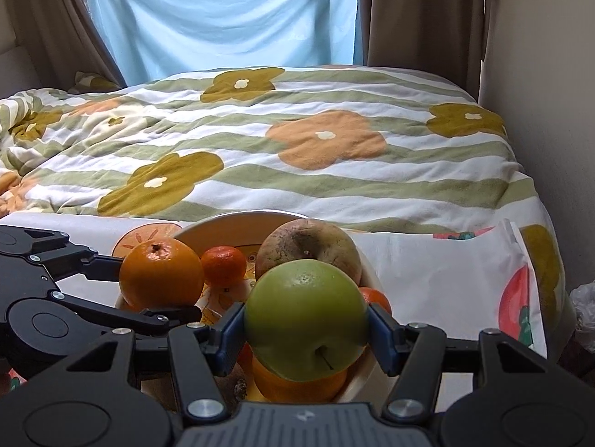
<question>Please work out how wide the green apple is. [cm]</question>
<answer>4.7</answer>
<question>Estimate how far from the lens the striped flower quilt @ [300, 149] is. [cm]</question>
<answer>75.6</answer>
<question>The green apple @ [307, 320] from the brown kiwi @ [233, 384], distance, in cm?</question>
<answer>9.5</answer>
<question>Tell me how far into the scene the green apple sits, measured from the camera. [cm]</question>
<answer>11.8</answer>
